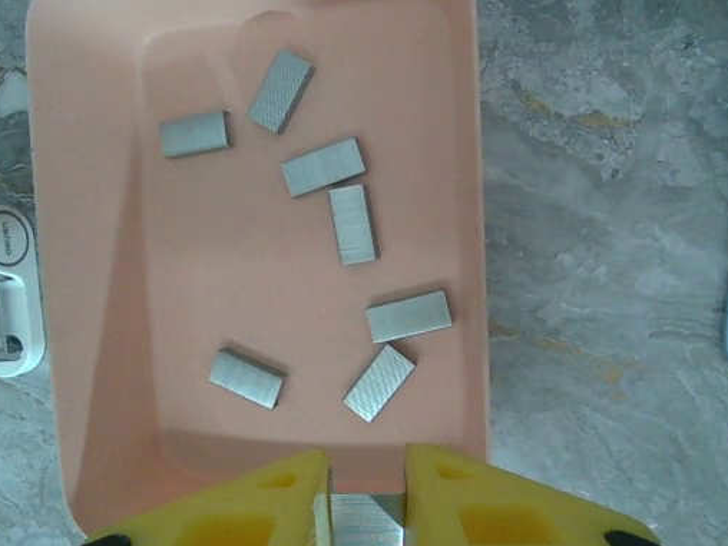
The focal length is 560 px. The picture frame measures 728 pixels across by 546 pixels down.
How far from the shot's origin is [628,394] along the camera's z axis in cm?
17.8

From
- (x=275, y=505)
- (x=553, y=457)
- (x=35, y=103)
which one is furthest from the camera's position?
(x=553, y=457)

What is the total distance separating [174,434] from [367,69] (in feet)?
0.49

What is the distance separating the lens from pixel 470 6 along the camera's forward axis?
5.38 inches

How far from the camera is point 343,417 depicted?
19.6 centimetres

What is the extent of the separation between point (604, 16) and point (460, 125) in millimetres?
54

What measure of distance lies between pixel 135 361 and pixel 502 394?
0.419 feet

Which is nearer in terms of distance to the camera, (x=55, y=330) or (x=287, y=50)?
(x=55, y=330)

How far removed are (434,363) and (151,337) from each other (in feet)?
0.34

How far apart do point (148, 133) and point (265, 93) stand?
0.05 meters

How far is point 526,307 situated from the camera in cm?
18.3

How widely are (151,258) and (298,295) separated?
5.7cm

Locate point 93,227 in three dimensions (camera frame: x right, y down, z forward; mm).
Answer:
(-88, -15, 182)

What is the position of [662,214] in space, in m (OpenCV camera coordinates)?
(0.092, -0.018, 0.172)

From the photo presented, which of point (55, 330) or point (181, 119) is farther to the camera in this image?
point (181, 119)

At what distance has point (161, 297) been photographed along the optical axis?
0.21m

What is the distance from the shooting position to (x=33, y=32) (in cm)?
16.0

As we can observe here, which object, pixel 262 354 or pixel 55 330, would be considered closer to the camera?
pixel 55 330

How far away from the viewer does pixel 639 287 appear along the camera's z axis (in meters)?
0.17

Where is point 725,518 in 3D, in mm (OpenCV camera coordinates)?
(113, 77, 176)

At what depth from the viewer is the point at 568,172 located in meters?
0.18

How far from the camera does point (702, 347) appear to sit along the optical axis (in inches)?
6.80

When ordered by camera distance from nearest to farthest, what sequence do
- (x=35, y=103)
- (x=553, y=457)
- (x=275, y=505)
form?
1. (x=275, y=505)
2. (x=35, y=103)
3. (x=553, y=457)
